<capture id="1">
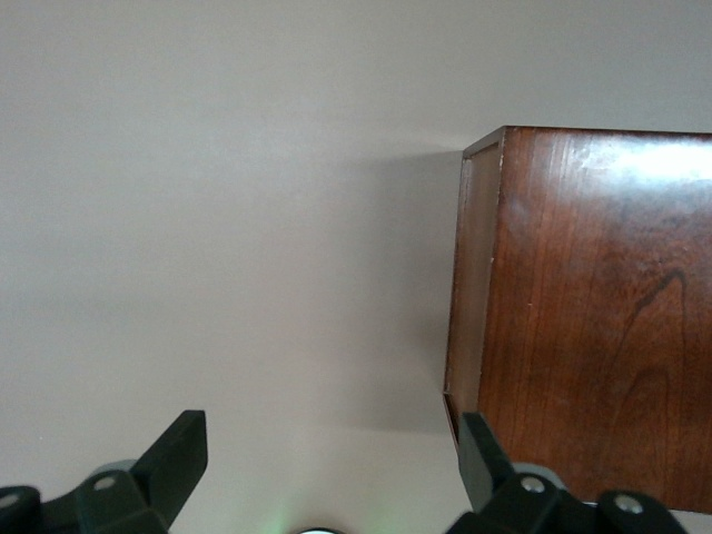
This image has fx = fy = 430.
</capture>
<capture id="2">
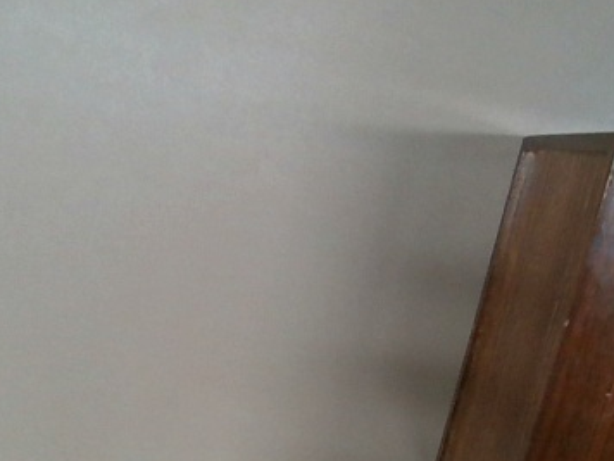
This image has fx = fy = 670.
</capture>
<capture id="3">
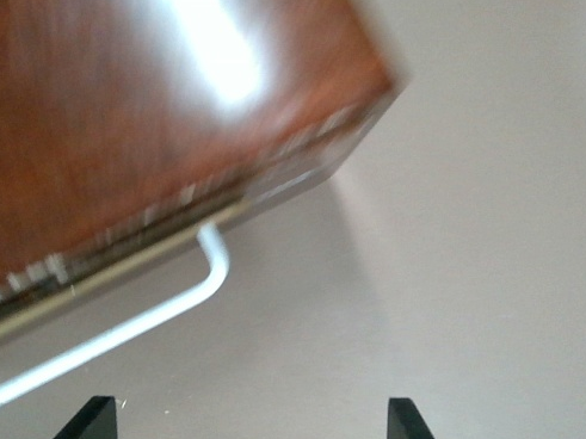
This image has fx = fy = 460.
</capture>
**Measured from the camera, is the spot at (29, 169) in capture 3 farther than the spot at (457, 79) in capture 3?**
No.

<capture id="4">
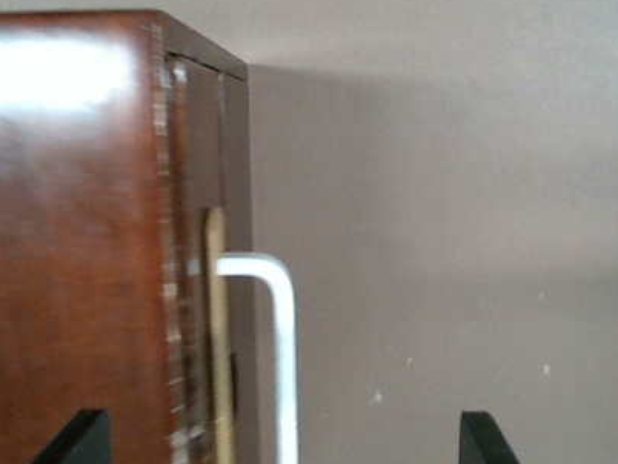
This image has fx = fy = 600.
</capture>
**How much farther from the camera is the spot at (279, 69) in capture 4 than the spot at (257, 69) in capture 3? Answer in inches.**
8.6 inches.

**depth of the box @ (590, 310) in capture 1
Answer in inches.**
14.8 inches.

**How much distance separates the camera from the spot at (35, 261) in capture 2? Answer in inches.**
24.8 inches.

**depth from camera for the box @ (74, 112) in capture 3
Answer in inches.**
6.5 inches.

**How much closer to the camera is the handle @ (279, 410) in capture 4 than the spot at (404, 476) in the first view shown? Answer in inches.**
15.2 inches.

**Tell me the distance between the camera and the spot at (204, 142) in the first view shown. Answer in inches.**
23.0 inches.

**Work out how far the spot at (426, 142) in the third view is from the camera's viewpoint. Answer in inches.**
15.3 inches.

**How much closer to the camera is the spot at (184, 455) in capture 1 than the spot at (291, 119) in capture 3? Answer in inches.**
1.3 inches.

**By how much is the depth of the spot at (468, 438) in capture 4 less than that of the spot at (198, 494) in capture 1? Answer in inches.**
21.3 inches.

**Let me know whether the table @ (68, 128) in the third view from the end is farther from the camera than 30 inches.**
No.

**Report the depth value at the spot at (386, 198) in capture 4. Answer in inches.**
15.8 inches.

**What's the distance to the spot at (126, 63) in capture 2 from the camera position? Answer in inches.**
23.8 inches.

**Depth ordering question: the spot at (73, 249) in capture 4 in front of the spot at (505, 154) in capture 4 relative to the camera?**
Yes.

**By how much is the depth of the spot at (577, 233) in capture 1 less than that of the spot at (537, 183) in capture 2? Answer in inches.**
6.5 inches.

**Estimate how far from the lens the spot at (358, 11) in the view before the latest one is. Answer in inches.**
6.8 inches.

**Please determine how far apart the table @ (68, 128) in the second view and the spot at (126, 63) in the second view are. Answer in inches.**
3.2 inches.

